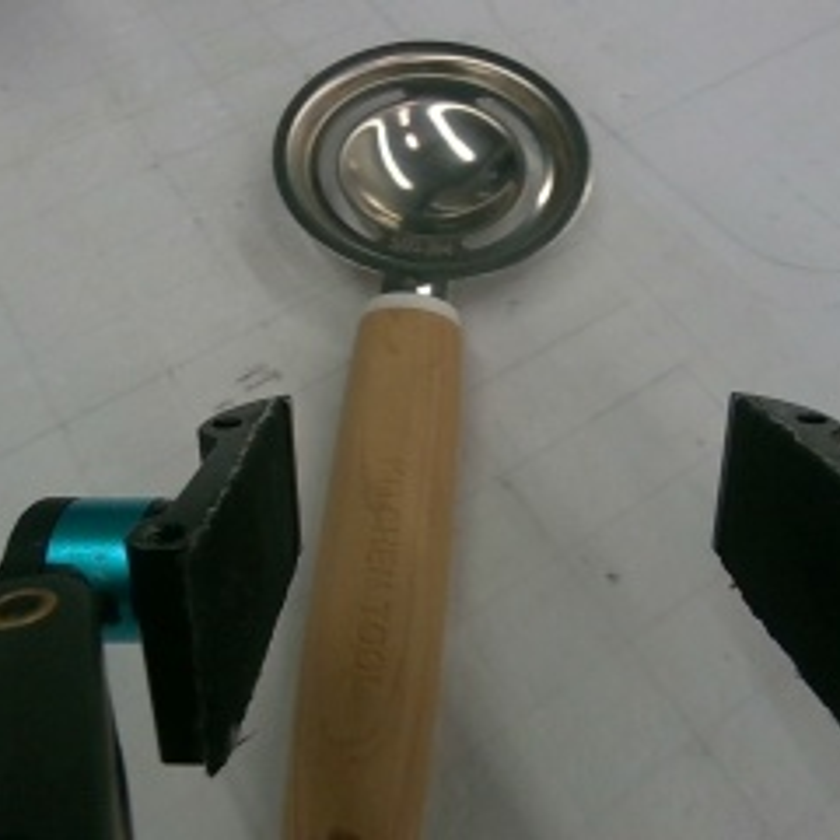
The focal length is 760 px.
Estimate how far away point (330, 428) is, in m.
0.16
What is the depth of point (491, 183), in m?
0.18
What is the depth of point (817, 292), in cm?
17.4
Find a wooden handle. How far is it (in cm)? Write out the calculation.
Position in the image: (376, 621)
Edge pixels: (315, 563), (447, 576)
Span in pixels = √((447 − 315)² + (576 − 563)²) = 133 px
Physical span ≈ 2.3 cm
Distance = focal length × physical span ÷ span in pixels = 760 × 2.3 ÷ 133 = 13.1 cm
